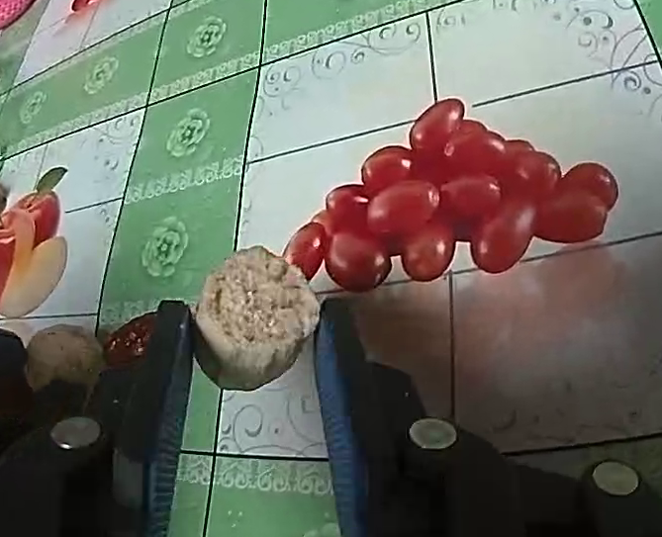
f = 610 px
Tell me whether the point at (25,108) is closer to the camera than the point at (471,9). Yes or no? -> No
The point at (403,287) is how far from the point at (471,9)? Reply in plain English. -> The point at (471,9) and the point at (403,287) are 95 mm apart.
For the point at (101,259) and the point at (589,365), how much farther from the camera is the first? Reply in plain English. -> The camera's distance to the point at (101,259) is greater than its distance to the point at (589,365) by 90 mm.
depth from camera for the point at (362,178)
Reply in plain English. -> The distance between the lens and the point at (362,178) is 177 mm.
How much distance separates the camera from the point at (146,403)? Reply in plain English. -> The camera is separated from the point at (146,403) by 84 mm.
